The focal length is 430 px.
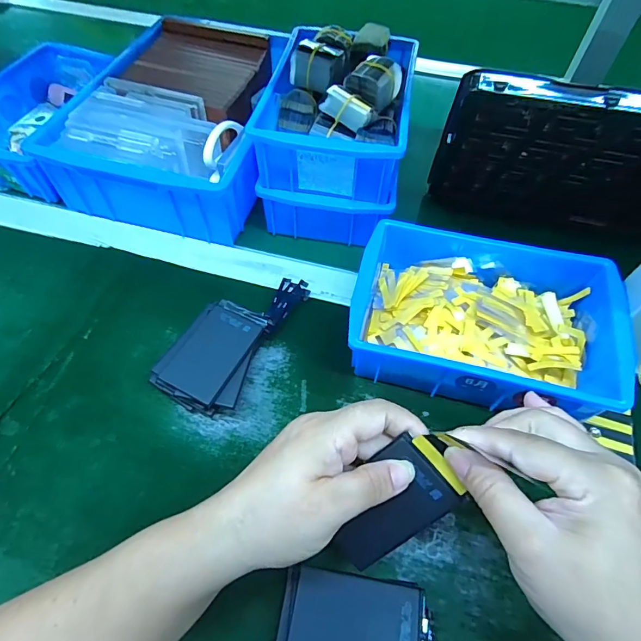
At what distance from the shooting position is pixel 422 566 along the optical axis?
0.938 feet

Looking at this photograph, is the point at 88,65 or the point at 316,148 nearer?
the point at 316,148

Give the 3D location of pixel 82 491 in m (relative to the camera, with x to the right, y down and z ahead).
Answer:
(-0.171, 0.123, 0.306)

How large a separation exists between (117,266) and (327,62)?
0.280 metres

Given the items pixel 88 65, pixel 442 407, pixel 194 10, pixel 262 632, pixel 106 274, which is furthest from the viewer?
pixel 194 10

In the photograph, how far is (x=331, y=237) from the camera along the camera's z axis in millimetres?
438

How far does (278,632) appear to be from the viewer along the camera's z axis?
0.259 m

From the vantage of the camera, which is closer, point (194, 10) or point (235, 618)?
point (235, 618)

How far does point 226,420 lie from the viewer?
33.8 centimetres

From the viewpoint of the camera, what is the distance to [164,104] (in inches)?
17.93

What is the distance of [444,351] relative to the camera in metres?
0.340

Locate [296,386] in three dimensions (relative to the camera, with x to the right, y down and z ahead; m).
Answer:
(-0.020, 0.055, 0.356)

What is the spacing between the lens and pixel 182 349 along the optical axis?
1.098 feet

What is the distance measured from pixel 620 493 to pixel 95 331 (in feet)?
1.273

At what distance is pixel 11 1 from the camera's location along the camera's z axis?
0.756m

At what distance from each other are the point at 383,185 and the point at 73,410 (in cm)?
31.7

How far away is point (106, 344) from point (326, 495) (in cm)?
26.2

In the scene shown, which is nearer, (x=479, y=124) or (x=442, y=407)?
(x=479, y=124)

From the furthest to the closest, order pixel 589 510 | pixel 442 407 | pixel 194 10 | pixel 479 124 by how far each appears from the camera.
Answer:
pixel 194 10, pixel 442 407, pixel 479 124, pixel 589 510

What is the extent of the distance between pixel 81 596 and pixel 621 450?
1.239 ft

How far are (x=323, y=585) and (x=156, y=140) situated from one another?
1.325 feet

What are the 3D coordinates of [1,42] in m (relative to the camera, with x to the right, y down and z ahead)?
(-0.555, -0.484, 0.741)

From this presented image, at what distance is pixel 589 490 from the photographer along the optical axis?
178mm
